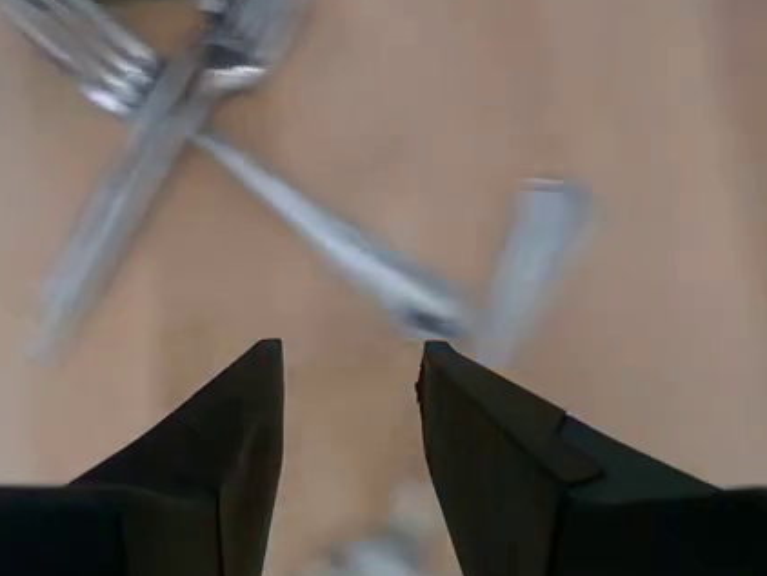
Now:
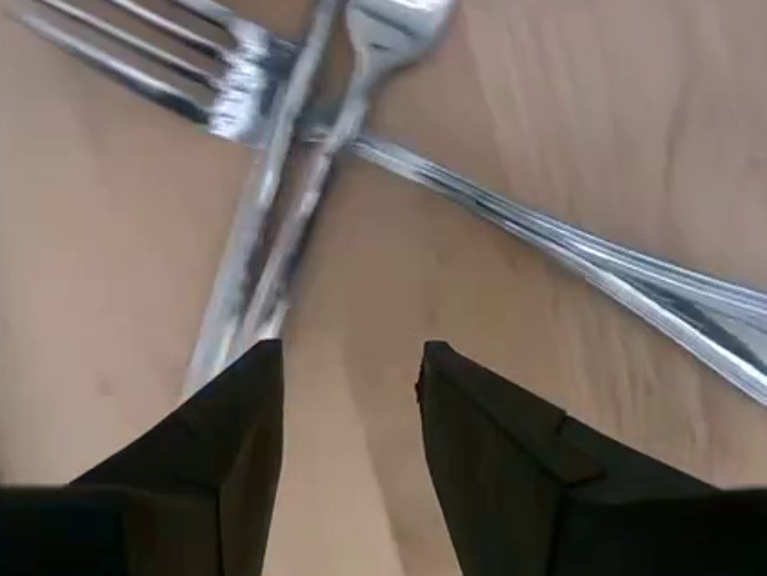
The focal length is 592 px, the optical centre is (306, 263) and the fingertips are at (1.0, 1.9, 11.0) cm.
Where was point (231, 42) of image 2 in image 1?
[131, 55]
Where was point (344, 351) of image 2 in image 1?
[157, 277]
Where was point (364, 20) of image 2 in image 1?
[219, 56]
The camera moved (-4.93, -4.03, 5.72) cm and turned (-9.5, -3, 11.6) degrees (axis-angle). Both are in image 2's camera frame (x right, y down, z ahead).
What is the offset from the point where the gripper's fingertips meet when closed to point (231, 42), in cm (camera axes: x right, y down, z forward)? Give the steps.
Match in image 1: (131, 55)
Lens distortion: small
Corrected for the turn = (131, 55) rotated by (9.5, 3, -11.6) degrees = (103, -18)
Disparity in x = 103 − 231 = -128 px
Pixels from centre = 103 − 306 = -203 px
Depth = (focal length × move right − pixels from centre × move ahead) ÷ disparity = (592 × (-4.93) − (-203) × 5.72) ÷ (-128) = (-2918.56 − (-1161.16)) ÷ (-128) = -1757.4 ÷ (-128) = 13.7 cm
Right of the camera = (x − centre x) × depth ÷ focal length = (231 − 306) × 13.7 ÷ 592 = -1.7 cm
Down from the camera = (y − centre y) × depth ÷ focal length = (42 − 263) × 13.7 ÷ 592 = -5.1 cm
From the fingertips = (right, down, depth) − fingertips = (-1.7, -5.1, 13.7) − (1.0, 1.9, 11.0) = (-2.7, -7.0, 2.7) cm
Between the fingers? no
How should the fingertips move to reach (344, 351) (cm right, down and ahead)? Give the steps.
Match in image 1: (157, 277)
Lens distortion: small
Corrected for the turn = (157, 277) rotated by (9.5, 3, -11.6) degrees = (185, 206)
Disparity in x = 185 − 344 = -159 px
Pixels from centre = 185 − 306 = -121 px
Depth = (focal length × move right − pixels from centre × move ahead) ÷ disparity = (592 × (-4.93) − (-121) × 5.72) ÷ (-159) = (-2918.56 − (-692.12)) ÷ (-159) = -2226.44 ÷ (-159) = 14.0 cm
Right of the camera = (x − centre x) × depth ÷ focal length = (344 − 306) × 14.0 ÷ 592 = 0.9 cm
Down from the camera = (y − centre y) × depth ÷ focal length = (351 − 263) × 14.0 ÷ 592 = 2.1 cm
From the fingertips = (right, down, depth) − fingertips = (0.9, 2.1, 14.0) − (1.0, 1.9, 11.0) = (-0.1, 0.2, 3.0) cm
Between the fingers? no
